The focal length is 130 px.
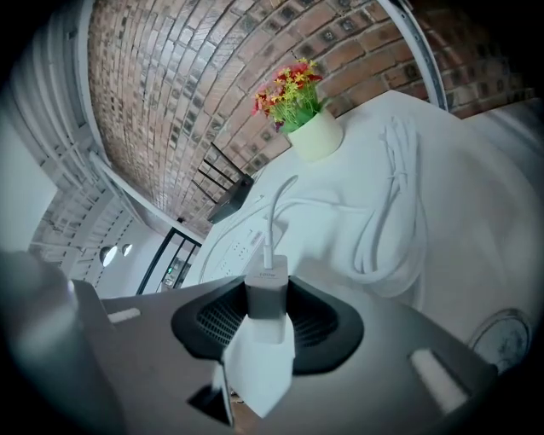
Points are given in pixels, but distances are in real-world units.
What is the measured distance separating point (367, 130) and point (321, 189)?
160 mm

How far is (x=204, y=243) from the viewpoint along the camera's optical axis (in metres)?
0.532

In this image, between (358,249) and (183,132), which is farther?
(183,132)

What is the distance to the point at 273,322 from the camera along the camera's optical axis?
0.086m

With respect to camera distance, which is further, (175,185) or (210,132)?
(175,185)

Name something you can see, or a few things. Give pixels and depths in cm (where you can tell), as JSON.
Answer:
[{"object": "strip", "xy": [243, 246], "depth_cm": 20.4}, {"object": "coiled white cable", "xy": [386, 222]}, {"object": "white charger", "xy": [266, 296], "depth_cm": 8.3}]

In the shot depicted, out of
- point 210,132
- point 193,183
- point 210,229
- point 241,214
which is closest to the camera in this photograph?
point 241,214

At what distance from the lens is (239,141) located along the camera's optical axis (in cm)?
47.1

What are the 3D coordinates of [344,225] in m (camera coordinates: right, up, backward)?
(0.079, -0.009, -0.129)

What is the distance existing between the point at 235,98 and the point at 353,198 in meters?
0.476

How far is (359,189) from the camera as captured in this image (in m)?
0.139

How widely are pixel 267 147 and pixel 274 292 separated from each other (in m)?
0.503

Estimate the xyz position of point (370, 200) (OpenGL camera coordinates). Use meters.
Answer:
(0.108, 0.018, -0.120)

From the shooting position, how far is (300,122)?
204mm

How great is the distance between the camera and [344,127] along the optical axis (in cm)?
24.7

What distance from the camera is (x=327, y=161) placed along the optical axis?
22.0cm

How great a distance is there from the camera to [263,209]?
30.1 cm

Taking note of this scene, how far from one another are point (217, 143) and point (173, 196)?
0.929 metres
